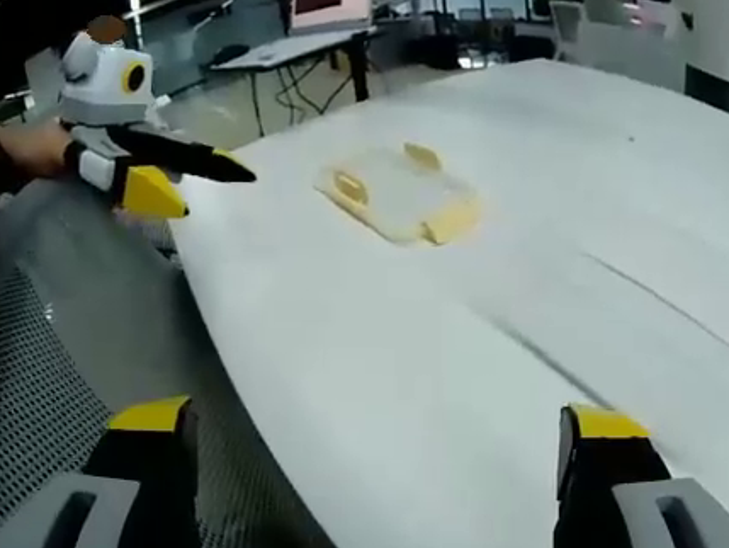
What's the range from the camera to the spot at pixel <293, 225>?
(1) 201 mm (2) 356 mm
(2) 356 mm
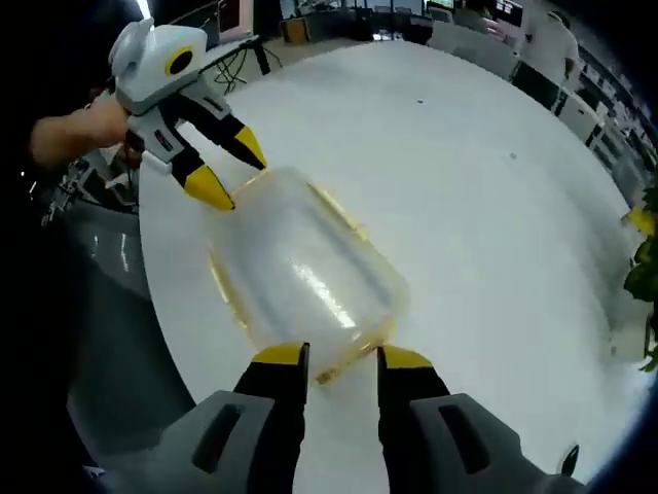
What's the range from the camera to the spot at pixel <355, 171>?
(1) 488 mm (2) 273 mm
(2) 273 mm
